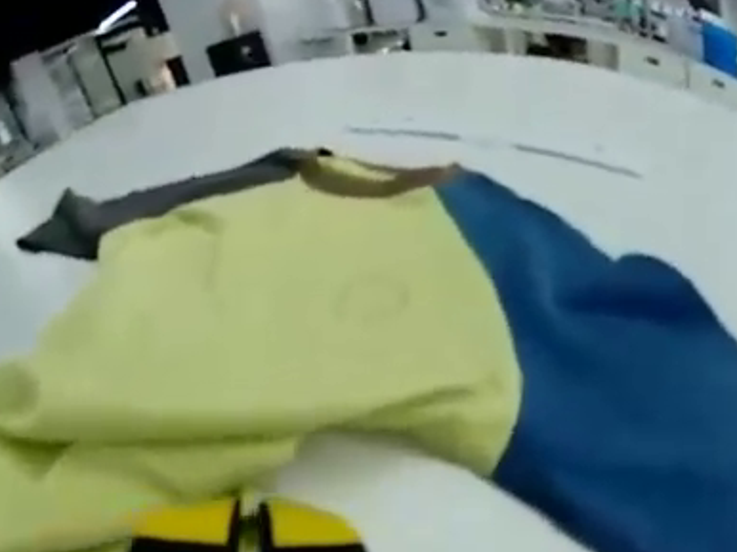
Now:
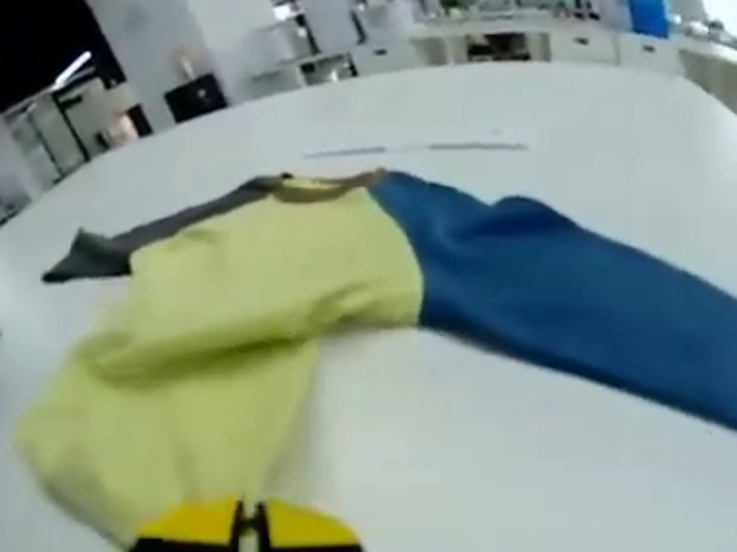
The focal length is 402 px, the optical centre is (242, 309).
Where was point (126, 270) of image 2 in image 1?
[94, 254]
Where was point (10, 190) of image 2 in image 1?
[40, 129]
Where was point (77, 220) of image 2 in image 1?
[79, 173]
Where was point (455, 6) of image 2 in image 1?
[519, 2]
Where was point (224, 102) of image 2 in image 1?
[268, 61]
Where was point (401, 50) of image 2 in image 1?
[462, 34]
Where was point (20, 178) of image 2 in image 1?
[52, 119]
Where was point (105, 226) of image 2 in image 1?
[102, 185]
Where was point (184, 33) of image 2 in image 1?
out of view
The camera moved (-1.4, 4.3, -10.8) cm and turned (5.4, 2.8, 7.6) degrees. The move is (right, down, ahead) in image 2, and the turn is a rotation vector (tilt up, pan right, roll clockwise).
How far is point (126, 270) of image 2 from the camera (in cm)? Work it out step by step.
In image 1: (94, 254)
Lens distortion: too large to triangulate
Estimated depth ≈ 42.8 cm
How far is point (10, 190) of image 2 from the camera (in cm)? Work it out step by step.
In image 1: (40, 129)
Lens distortion: too large to triangulate
Estimated depth ≈ 504.4 cm
